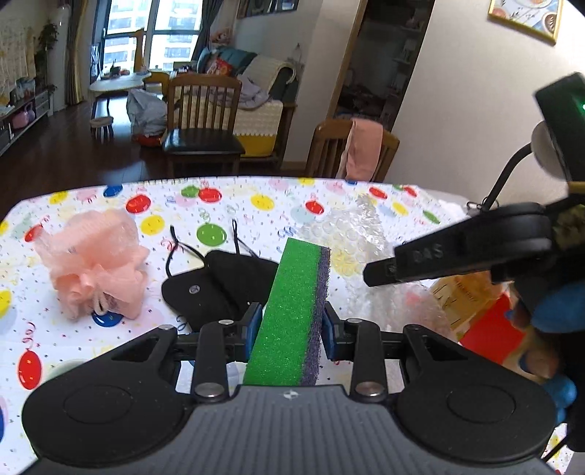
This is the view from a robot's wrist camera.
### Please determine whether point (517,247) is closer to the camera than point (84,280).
Yes.

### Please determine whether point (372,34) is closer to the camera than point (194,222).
No.

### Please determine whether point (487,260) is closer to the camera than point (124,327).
Yes.

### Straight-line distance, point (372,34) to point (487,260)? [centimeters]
About 421.6 cm.

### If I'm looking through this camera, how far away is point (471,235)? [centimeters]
About 9.3 cm.

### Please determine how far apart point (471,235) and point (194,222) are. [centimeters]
About 38.4 cm.

